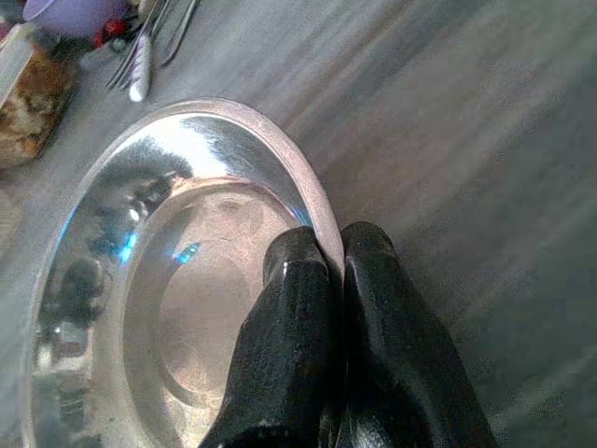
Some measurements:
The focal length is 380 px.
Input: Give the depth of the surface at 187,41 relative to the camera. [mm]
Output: 266
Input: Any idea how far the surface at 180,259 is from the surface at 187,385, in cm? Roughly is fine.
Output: 5
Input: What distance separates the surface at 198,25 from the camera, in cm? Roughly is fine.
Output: 27
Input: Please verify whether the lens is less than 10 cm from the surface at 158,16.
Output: no
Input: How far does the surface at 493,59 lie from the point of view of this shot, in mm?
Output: 109
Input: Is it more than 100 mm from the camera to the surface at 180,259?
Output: yes
